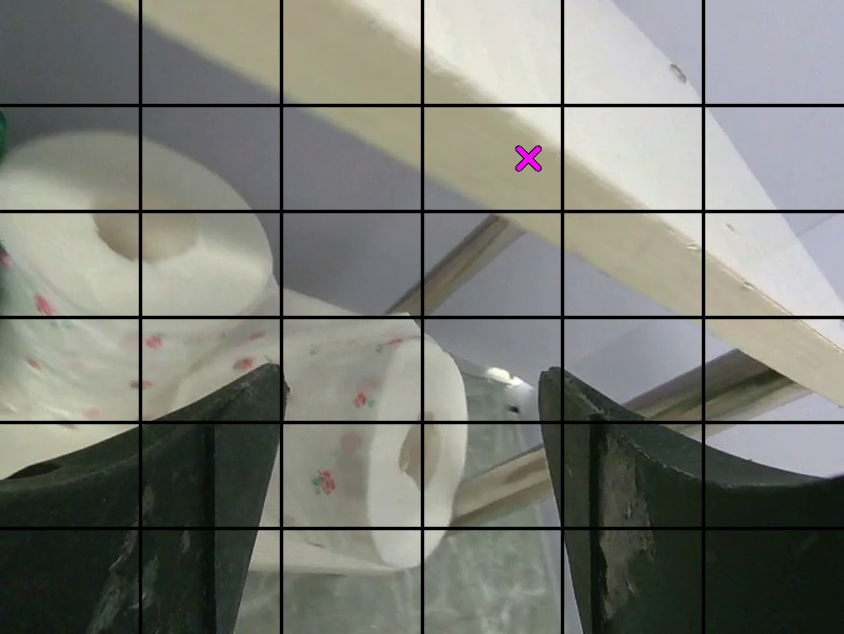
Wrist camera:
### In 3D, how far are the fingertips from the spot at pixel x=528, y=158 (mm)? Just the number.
83

